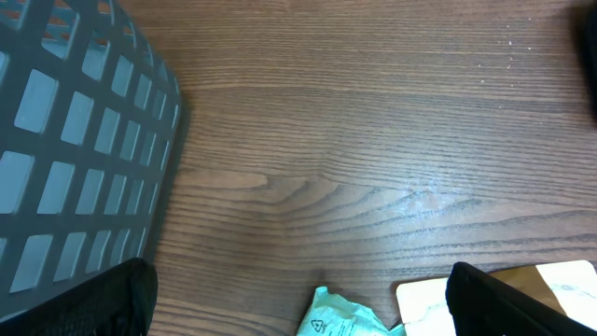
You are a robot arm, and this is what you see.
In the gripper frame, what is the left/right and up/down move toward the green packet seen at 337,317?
0.030m to the right and 0.134m down.
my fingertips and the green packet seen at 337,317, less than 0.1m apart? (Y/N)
N.
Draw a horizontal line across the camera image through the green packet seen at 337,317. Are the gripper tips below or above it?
Above.
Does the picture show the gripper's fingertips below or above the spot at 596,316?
Above.
